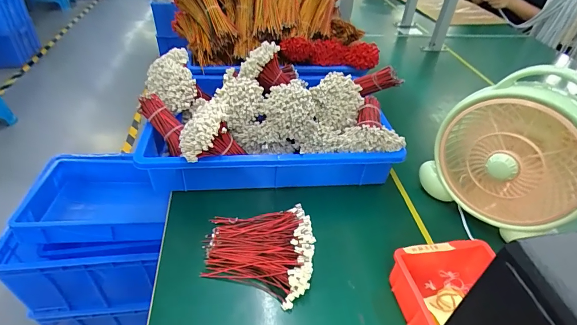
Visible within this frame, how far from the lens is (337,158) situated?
55.3 centimetres

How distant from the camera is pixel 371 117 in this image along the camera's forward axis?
2.098 feet

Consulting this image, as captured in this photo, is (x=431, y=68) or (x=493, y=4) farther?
(x=493, y=4)

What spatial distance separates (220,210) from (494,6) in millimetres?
1747

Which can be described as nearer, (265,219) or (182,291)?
(182,291)

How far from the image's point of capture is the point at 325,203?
23.37 inches

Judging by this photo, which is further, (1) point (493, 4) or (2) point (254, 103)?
(1) point (493, 4)

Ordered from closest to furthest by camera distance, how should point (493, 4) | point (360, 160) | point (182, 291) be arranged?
point (182, 291), point (360, 160), point (493, 4)

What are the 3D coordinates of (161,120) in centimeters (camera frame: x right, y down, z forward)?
(-20.6, -6.8, 55.1)

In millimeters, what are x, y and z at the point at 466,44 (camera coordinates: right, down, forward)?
(803, -533, 1536)

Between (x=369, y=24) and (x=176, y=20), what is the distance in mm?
1225

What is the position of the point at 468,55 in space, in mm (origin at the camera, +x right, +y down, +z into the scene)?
(839, -501, 1584)

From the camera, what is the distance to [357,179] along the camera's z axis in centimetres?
59.9

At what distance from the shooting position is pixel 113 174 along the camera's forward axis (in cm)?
97.0

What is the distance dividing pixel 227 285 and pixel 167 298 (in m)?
0.076

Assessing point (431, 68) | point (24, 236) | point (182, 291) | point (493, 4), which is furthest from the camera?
point (493, 4)

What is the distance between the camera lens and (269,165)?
1.768ft

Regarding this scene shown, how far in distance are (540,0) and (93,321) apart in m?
2.160

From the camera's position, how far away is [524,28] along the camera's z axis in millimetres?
1498

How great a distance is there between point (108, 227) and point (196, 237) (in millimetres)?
448

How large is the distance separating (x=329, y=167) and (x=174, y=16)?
583 mm

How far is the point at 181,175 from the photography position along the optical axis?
0.530m

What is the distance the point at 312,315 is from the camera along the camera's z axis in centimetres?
42.4
